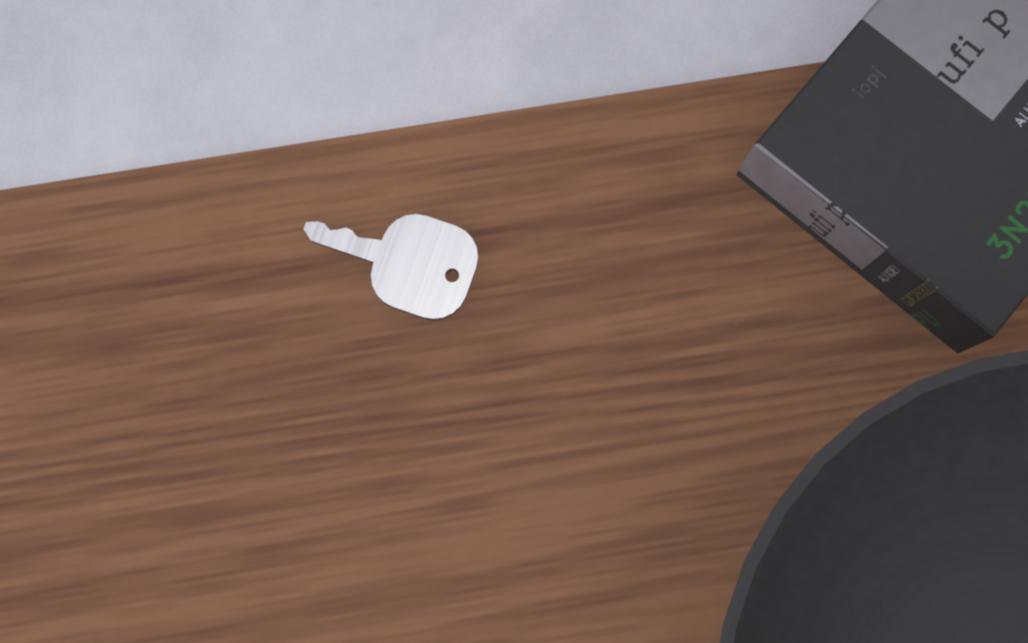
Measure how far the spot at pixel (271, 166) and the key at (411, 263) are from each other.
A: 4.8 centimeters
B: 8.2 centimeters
A: 4.8 centimeters
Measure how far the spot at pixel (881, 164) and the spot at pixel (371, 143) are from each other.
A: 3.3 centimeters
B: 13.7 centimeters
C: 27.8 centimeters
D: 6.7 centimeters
B: 13.7 centimeters
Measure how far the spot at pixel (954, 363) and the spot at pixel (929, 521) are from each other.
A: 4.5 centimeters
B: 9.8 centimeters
A: 4.5 centimeters
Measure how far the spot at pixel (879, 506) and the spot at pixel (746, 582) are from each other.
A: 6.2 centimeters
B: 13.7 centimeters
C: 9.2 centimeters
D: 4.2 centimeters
A: 6.2 centimeters
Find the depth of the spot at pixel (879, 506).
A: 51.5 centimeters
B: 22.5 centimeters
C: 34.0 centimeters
C: 34.0 centimeters
